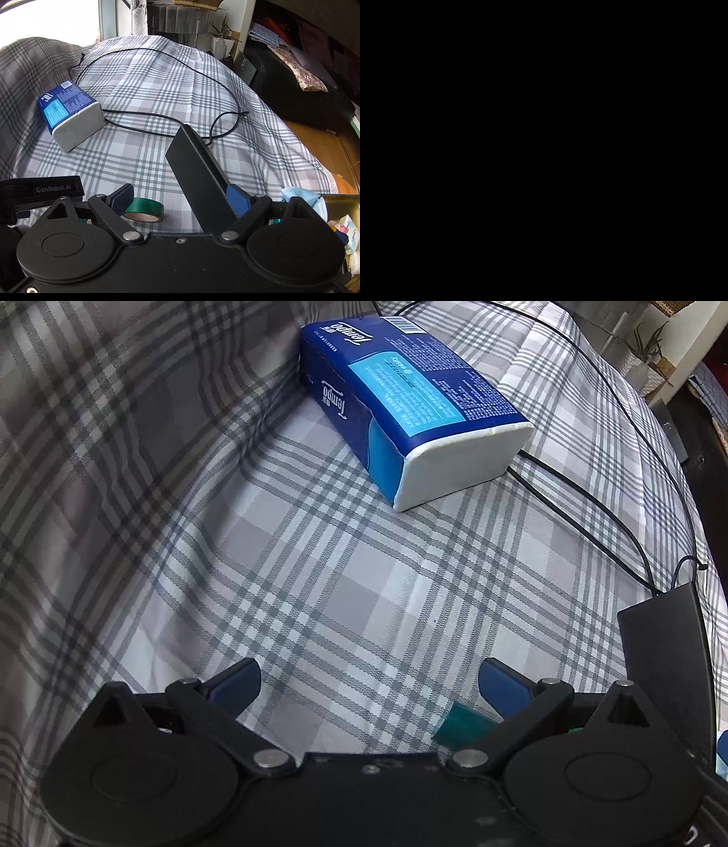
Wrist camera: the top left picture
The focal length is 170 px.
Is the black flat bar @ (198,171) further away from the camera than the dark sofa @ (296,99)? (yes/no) No.
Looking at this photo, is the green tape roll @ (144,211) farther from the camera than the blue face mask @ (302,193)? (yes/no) No.
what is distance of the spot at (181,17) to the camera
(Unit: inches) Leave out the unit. 23.7
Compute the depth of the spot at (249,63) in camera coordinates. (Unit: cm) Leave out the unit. 83.7
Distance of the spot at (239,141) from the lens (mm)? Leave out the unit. 296
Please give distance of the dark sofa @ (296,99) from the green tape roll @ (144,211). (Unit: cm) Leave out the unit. 103.4
